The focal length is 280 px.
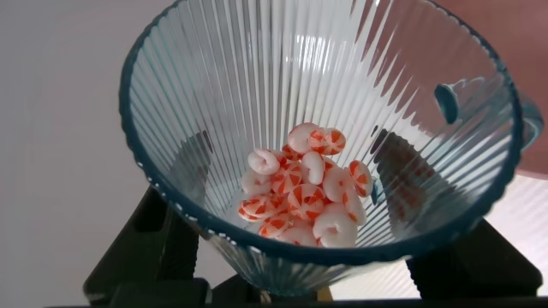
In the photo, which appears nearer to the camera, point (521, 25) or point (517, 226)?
point (521, 25)

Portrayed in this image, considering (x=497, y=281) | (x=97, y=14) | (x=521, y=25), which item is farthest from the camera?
(x=97, y=14)

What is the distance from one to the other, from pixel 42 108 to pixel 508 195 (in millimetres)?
447

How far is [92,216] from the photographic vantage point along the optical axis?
331 millimetres

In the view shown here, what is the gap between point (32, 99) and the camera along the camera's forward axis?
1.028ft

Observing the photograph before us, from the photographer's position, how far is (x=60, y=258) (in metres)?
0.332

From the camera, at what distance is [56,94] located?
0.316 metres

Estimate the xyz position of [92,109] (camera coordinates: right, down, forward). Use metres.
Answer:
(-0.206, -0.051, 0.322)

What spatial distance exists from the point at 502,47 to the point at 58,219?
44.4cm

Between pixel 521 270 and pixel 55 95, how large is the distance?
1.333 ft

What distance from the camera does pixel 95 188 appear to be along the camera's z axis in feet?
1.077

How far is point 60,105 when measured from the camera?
0.317 meters

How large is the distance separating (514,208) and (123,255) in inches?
8.93

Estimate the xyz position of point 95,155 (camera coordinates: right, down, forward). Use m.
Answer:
(-0.206, 0.003, 0.326)

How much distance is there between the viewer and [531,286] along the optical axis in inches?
2.40

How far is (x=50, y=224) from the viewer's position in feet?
1.073

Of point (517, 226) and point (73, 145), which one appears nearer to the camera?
point (517, 226)

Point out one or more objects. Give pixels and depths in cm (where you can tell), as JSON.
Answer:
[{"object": "cup", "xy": [257, 77]}, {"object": "pink bowl", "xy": [518, 34], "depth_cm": 15.1}]
